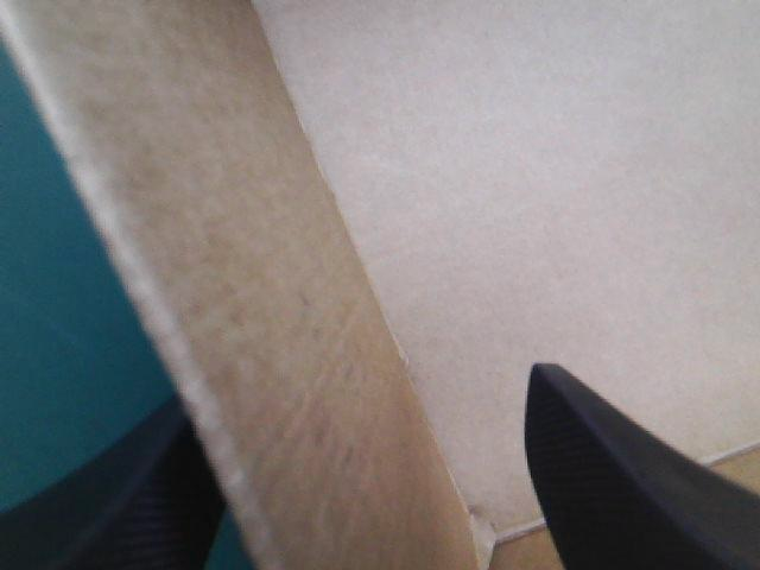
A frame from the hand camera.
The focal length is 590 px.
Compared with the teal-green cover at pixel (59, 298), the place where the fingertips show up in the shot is lower.
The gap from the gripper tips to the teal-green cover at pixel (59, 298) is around 10.6 centimetres.
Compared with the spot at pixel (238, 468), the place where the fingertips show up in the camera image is higher.
